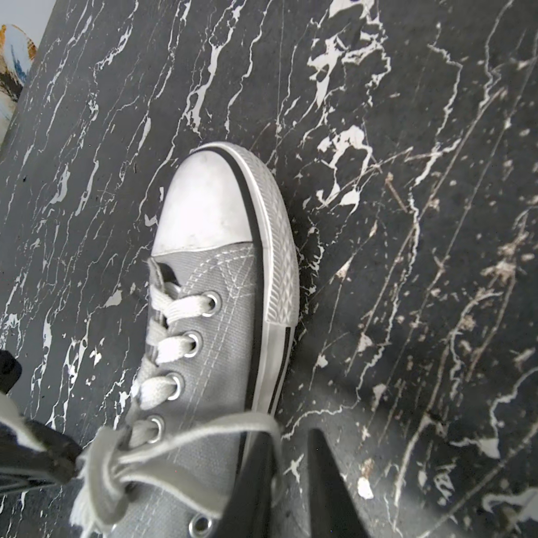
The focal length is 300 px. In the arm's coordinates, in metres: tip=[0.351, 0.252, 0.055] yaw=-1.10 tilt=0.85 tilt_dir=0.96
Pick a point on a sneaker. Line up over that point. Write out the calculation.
Sneaker: at (224, 262)
Where the gripper would land: (308, 446)
Offset right in the picture ≈ -0.036 m
Offset up in the picture ≈ 0.061 m
Picture right, in the arm's axes = (cos(yaw), sin(yaw)) = (cos(-1.10), sin(-1.10)) = (0.454, -0.891)
Picture up, in the arm's axes = (-sin(yaw), cos(yaw)) = (0.891, 0.454)
Move = offset right × picture right + offset up × picture up = -0.036 × (0.454, -0.891) + 0.061 × (0.891, 0.454) = (0.038, 0.060) m
Target = tip + move = (0.351, 0.252) + (0.038, 0.060) = (0.389, 0.312) m
Length of the move = √(0.038² + 0.060²) = 0.071 m
Lined up before the move (within 0.02 m)? 0.071 ≥ 0.02, so no
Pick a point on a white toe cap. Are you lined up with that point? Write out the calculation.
White toe cap: at (203, 215)
Where the gripper would land: (308, 446)
Offset right in the picture ≈ -0.046 m
Offset up in the picture ≈ 0.082 m
Picture right, in the arm's axes = (cos(yaw), sin(yaw)) = (cos(-1.10), sin(-1.10)) = (0.454, -0.891)
Picture up, in the arm's axes = (-sin(yaw), cos(yaw)) = (0.891, 0.454)
Move = offset right × picture right + offset up × picture up = -0.046 × (0.454, -0.891) + 0.082 × (0.891, 0.454) = (0.052, 0.078) m
Target = tip + move = (0.351, 0.252) + (0.052, 0.078) = (0.403, 0.330) m
Length of the move = √(0.052² + 0.078²) = 0.094 m
Lined up (within 0.02 m)? 0.094 ≥ 0.02, so no
